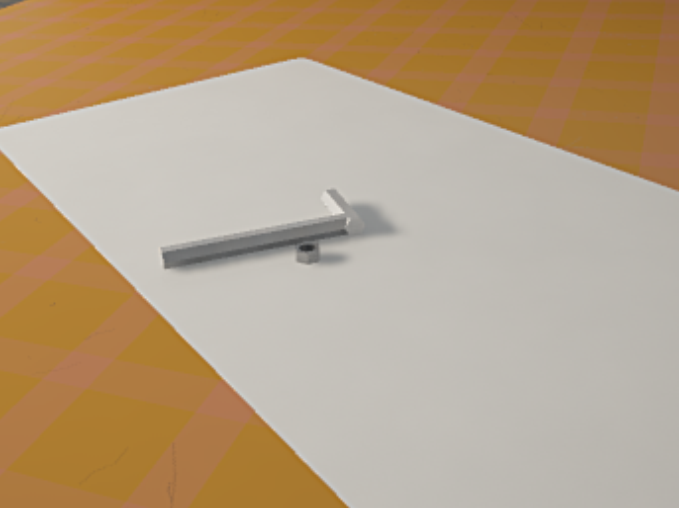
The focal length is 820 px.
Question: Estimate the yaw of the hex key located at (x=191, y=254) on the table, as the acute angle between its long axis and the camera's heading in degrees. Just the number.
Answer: 72

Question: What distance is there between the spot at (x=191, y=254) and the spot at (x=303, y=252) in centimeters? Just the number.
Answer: 5

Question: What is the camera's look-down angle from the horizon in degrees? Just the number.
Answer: 28

